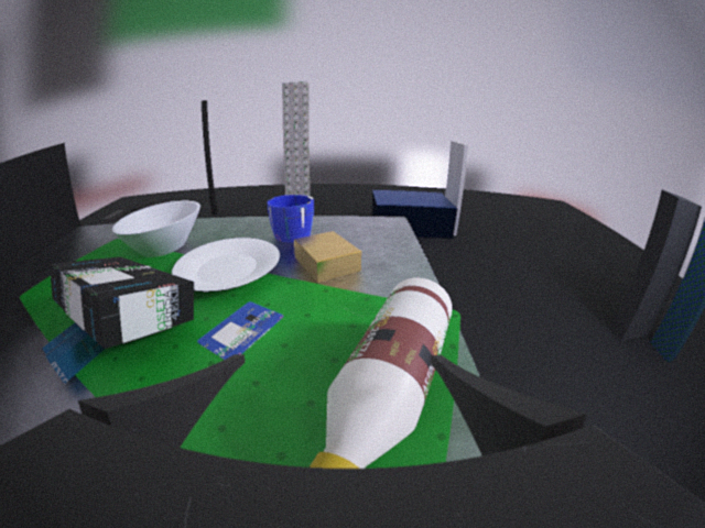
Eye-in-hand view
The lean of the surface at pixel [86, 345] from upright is 1 deg.
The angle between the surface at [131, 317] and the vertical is 0 deg.
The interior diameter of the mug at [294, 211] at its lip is 0.073 meters.
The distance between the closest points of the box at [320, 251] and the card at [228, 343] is 0.080 meters.
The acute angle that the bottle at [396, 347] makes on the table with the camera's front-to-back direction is 24 deg.
